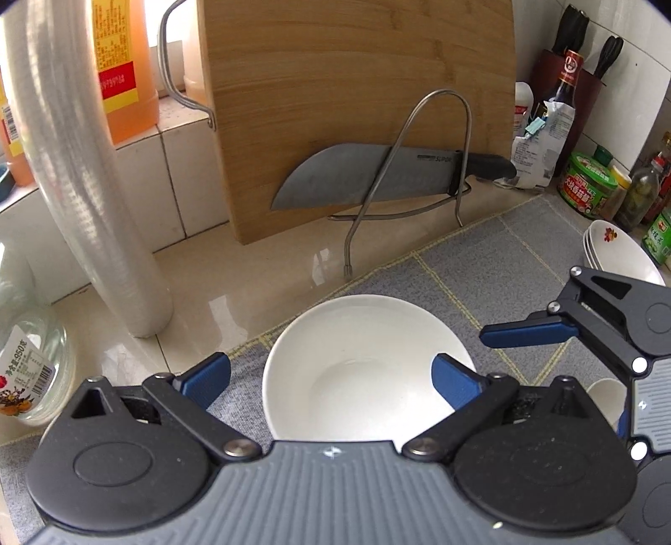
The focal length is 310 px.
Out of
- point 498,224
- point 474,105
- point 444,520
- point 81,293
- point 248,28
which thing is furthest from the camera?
point 498,224

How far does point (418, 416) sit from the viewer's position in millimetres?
176

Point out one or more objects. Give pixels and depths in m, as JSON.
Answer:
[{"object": "white glazed ceramic bowl", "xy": [361, 369], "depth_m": 0.194}]

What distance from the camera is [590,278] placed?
0.13m

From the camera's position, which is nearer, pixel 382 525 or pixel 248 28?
pixel 382 525

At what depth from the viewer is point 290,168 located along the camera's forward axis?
183 millimetres

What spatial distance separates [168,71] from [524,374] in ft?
1.04

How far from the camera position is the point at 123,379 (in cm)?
17.7

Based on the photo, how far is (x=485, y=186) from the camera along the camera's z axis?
387 millimetres

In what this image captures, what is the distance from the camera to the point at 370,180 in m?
0.22

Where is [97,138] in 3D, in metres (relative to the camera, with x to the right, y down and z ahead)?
(-0.109, -0.067, 0.104)

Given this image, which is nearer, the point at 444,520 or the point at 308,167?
the point at 444,520

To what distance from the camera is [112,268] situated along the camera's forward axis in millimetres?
152

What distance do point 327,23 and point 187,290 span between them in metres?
0.22

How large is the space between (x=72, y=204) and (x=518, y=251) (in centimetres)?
38.7

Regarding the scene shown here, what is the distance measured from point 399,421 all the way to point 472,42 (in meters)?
0.33

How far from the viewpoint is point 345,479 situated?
1.86 inches

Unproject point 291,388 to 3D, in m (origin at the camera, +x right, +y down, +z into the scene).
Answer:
(-0.022, 0.057, 0.160)
